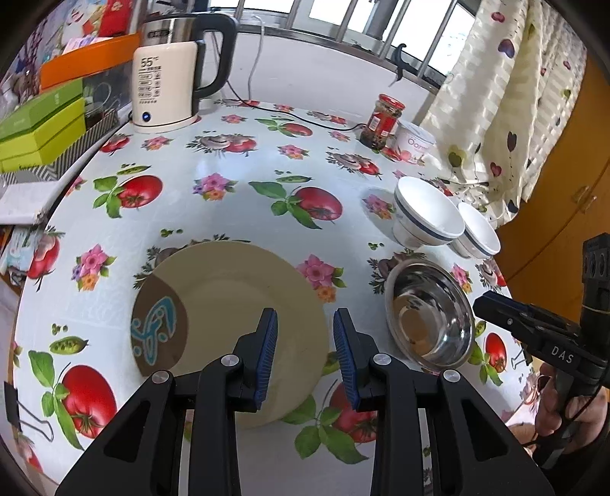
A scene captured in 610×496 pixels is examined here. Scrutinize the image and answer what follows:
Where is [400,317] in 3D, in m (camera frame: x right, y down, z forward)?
(0.107, 0.068, 0.237)

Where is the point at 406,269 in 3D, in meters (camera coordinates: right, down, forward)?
(0.110, 0.014, 0.232)

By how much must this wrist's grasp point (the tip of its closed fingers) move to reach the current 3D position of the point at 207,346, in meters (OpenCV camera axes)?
(-0.070, 0.031, 0.021)

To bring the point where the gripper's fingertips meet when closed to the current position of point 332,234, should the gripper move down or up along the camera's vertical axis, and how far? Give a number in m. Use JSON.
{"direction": "up", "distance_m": 0.062}

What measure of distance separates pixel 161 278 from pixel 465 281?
403 mm

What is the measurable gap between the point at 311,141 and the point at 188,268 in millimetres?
372

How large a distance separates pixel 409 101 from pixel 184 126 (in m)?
0.659

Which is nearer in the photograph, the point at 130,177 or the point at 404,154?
the point at 130,177

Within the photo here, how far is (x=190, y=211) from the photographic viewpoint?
246 mm

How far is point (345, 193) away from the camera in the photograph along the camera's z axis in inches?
13.75

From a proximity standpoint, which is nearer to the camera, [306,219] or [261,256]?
[261,256]

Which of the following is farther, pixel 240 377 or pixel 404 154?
pixel 404 154

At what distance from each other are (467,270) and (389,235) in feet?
0.545

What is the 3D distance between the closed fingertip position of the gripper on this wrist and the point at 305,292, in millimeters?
62

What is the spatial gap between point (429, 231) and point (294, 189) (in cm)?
18.8

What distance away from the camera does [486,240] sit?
33.7 centimetres

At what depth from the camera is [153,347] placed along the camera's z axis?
0.424 feet

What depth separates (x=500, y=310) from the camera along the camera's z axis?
13.5cm

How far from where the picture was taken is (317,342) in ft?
0.554

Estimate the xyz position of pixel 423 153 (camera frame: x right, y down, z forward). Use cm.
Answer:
(31.4, -26.8, 51.3)

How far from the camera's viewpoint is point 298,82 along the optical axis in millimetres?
525

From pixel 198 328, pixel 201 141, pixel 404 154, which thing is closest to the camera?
pixel 198 328

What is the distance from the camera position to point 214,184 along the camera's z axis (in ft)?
0.929

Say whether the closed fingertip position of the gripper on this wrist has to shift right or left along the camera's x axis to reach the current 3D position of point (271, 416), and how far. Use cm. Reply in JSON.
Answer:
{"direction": "left", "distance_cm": 2.1}

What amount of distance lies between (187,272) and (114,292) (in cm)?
8.8

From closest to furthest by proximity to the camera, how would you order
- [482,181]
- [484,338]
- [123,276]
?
1. [123,276]
2. [484,338]
3. [482,181]

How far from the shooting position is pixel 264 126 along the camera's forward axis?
43.3cm
